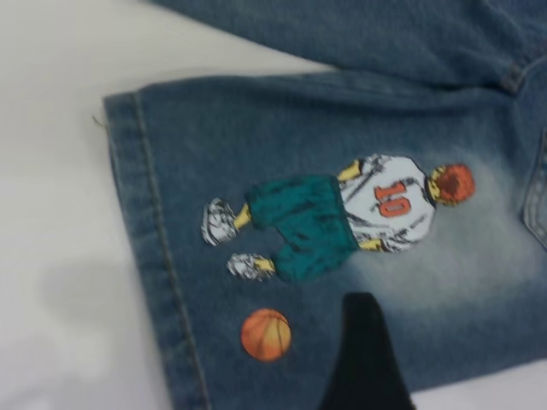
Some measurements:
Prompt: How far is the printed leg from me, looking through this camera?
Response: 0.282 metres

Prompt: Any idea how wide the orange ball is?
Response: 0.025 metres

